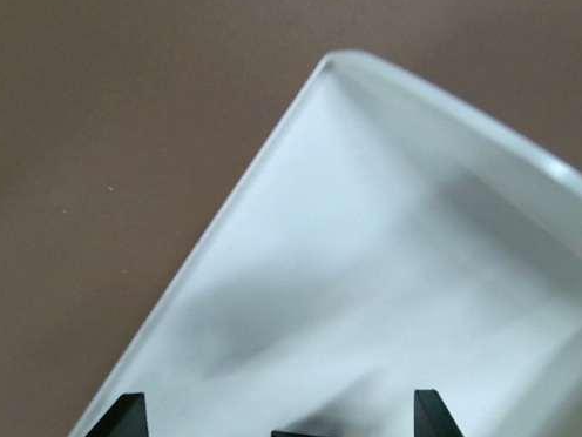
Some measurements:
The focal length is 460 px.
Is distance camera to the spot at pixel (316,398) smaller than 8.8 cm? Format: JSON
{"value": false}
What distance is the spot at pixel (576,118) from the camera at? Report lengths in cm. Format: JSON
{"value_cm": 32.3}
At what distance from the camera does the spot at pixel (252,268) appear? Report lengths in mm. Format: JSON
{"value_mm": 182}
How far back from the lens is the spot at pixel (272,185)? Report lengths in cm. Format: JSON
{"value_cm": 17.6}
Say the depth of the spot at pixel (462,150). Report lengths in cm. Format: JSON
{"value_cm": 17.6}
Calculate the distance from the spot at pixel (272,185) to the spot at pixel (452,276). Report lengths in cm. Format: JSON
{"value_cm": 8.3}
